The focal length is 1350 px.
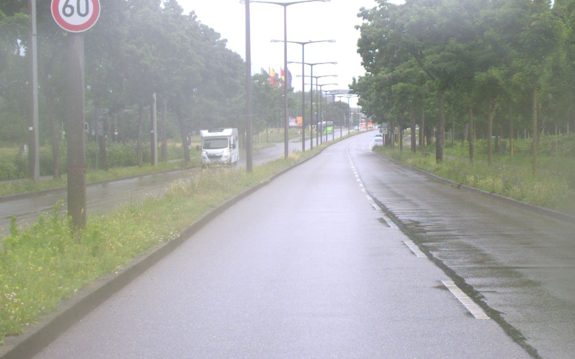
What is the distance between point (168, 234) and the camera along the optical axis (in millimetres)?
18125

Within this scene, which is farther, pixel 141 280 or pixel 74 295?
pixel 141 280

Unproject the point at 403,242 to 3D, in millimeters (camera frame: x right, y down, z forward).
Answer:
(1704, 922, 19798)

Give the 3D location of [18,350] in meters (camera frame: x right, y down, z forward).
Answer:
(-1.72, 1.08, 8.65)

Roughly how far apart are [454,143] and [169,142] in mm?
53741

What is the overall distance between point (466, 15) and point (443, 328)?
41.1m

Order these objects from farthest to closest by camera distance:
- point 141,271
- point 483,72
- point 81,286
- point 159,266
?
point 483,72
point 159,266
point 141,271
point 81,286

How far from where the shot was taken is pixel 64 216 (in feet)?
53.3

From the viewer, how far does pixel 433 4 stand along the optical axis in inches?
2592

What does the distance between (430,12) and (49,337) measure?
165ft

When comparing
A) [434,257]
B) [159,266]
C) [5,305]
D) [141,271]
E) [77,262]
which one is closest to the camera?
[5,305]

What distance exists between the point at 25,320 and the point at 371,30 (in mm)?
59349

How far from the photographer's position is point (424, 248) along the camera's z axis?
18877 mm

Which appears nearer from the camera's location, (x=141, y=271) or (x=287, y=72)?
(x=141, y=271)

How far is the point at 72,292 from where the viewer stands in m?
11.4

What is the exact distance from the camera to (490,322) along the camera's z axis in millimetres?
11249

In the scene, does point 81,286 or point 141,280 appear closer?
point 81,286

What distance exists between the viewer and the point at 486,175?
4340cm

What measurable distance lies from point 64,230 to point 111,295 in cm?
375

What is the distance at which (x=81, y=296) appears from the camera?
11.4 m

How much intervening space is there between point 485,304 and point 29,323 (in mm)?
4683

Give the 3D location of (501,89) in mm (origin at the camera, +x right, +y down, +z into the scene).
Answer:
(7991, -3336, 50310)

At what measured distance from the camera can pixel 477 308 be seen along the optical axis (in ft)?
39.3
